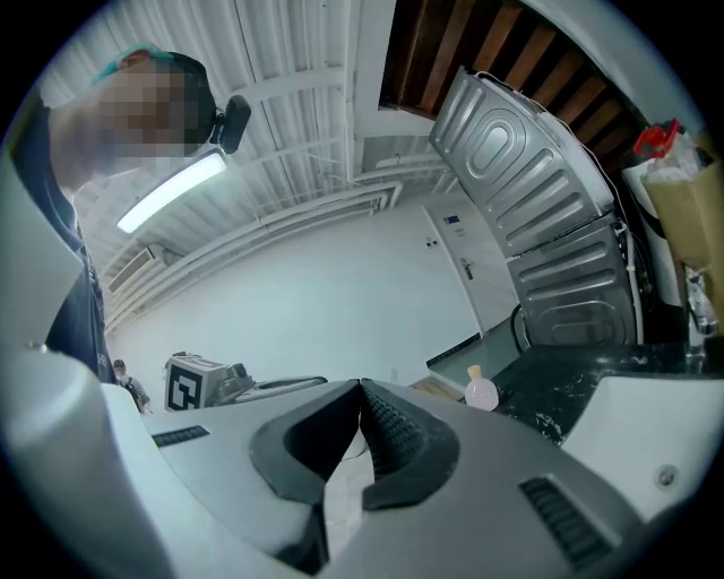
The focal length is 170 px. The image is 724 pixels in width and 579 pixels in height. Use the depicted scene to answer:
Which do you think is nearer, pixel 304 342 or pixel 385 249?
pixel 304 342

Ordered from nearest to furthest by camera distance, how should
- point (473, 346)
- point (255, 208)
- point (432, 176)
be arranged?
point (255, 208) → point (473, 346) → point (432, 176)

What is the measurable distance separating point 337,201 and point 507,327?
282.7 centimetres

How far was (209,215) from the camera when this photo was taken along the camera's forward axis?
1.484m

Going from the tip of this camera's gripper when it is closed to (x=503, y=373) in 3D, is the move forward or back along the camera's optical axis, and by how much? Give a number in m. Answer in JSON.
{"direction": "forward", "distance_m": 0.280}

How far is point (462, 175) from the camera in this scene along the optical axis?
28.16 inches

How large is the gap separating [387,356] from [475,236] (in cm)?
229.4

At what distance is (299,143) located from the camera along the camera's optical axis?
4.129 feet

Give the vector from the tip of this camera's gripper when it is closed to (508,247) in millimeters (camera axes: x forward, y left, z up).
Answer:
(530, -691, 265)

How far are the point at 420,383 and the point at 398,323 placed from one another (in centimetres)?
78.6

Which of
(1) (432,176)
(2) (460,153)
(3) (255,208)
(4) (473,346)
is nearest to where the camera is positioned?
(2) (460,153)

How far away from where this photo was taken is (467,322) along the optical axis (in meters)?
2.141

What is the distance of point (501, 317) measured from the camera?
7.192ft

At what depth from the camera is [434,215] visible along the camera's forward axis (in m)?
2.388

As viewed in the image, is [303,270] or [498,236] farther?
[303,270]

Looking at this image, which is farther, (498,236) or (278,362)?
(278,362)

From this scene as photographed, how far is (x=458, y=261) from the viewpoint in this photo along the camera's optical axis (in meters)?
2.274

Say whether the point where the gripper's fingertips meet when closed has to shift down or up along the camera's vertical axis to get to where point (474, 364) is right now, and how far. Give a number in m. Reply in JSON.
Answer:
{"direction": "down", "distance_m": 0.713}

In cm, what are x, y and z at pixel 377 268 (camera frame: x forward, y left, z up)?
(216.8, -20.0, 30.7)

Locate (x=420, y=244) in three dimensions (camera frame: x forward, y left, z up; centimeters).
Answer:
(227.4, -82.2, 66.9)

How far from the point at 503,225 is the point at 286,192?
2.151m

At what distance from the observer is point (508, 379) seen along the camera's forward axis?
1.149 feet

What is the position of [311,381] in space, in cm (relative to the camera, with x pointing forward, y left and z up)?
(20.4, 6.6, -11.7)

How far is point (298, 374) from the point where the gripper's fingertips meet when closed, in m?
2.158

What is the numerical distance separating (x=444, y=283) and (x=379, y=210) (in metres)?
1.373

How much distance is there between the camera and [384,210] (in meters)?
2.325

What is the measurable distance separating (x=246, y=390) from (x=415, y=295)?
7.035 ft
